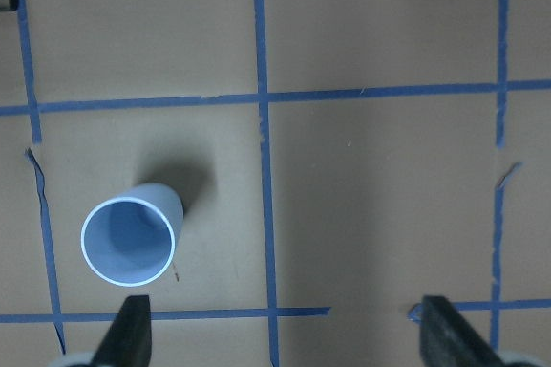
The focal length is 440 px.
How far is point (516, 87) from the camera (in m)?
0.391
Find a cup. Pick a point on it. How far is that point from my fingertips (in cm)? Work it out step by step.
Where the fingertips would meet: at (282, 307), depth ≈ 16.0 cm
Cup: at (140, 215), depth ≈ 41.3 cm
Ahead = object depth - fingertip depth = 41.3 - 16.0 = 25.3 cm
Right of the fingertips ≈ -11.2 cm
Down from the fingertips ≈ 0.5 cm
Total distance = √(ahead² + right² + down²) = √(25.3² + (-11.2)² + 0.5²) = 27.7 cm
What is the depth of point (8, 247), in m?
0.432
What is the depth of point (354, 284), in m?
0.434
